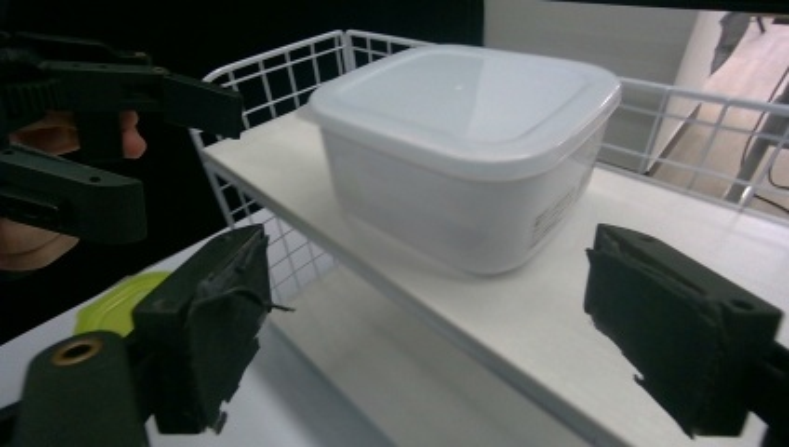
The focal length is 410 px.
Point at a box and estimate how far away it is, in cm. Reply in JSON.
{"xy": [466, 151], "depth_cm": 14.2}
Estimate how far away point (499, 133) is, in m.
0.154
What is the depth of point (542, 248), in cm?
19.0
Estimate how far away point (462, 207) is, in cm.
15.5
